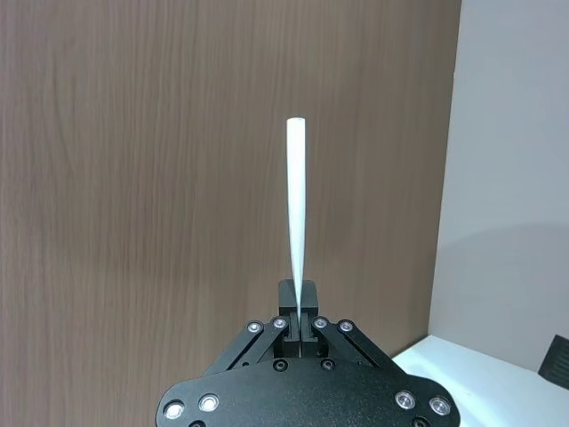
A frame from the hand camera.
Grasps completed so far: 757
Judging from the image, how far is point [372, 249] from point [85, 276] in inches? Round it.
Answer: 16 in
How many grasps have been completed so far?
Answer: 757 grasps
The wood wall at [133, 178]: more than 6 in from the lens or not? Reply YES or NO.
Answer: YES
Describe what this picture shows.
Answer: A black gripper holds a thin white straw-like object upright in front of a brown wood-grain panel, with a pale wall to the right.
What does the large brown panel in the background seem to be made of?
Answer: It seems to be made of wood or a wood-look material.
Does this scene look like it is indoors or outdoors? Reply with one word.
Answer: Indoors
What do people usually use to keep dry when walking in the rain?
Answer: An umbrella or raincoat
